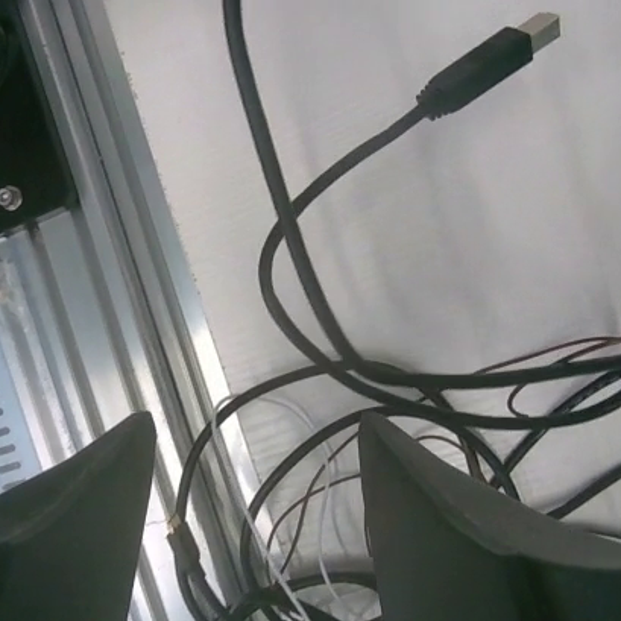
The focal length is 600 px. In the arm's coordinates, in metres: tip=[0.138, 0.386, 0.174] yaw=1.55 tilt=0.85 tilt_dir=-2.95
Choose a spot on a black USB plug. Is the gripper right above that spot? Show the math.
Black USB plug: pixel (509, 50)
Where the gripper would land: (335, 379)
Error right in the image: about 0.070 m
Error up in the image: about 0.124 m
Image right, in the arm's axes = (cos(yaw), sin(yaw)) = (cos(1.55), sin(1.55)) = (0.021, 1.000)
Image up, in the arm's axes = (-sin(yaw), cos(yaw)) = (-1.000, 0.021)
Move = error right * image right + error up * image up = 0.070 * (0.021, 1.000) + 0.124 * (-1.000, 0.021) = (-0.123, 0.073) m
Target = tip + move = (0.138, 0.386) + (-0.123, 0.073) = (0.015, 0.459) m
Distance to move = sqrt((-0.123)^2 + 0.073^2) = 0.143 m
Lined up (within 0.02 m)? 0.143 >= 0.02, so no
